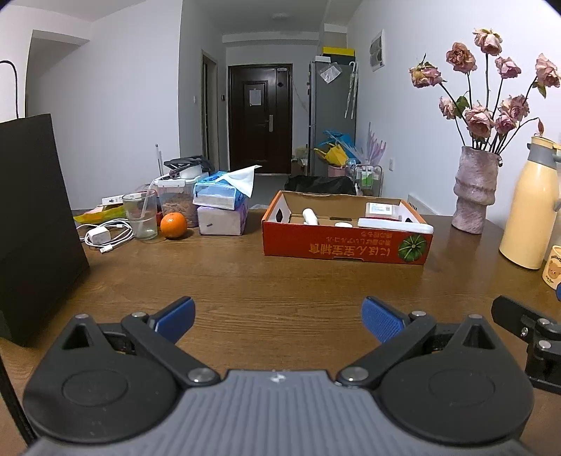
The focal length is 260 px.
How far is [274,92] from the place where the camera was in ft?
14.063

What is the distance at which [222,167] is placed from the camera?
4.448 metres

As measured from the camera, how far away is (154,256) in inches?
19.77

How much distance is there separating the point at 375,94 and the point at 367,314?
2581mm

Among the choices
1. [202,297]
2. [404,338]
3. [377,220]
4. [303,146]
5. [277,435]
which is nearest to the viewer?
[277,435]

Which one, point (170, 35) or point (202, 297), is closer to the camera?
point (202, 297)

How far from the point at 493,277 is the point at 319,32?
4773 millimetres

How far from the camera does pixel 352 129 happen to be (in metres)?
2.945

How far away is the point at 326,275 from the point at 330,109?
9.575 ft

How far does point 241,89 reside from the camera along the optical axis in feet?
13.983

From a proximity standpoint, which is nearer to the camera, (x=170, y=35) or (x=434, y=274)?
(x=434, y=274)

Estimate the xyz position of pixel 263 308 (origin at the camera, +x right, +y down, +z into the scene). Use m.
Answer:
(-0.023, 0.107, 0.367)

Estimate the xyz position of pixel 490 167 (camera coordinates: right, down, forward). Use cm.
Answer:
(56.6, -18.0, 51.8)

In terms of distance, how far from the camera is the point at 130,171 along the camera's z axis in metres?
2.675

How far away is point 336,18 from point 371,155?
85.90 inches

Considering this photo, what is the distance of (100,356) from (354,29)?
3.719 metres

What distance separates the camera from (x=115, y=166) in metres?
2.639

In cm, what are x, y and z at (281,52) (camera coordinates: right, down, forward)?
(4.2, -328.9, 392.2)

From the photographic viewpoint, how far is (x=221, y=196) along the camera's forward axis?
0.559 metres

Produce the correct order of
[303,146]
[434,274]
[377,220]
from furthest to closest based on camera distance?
[303,146], [377,220], [434,274]

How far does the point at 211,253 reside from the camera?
1.703ft

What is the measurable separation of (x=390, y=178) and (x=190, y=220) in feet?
5.764
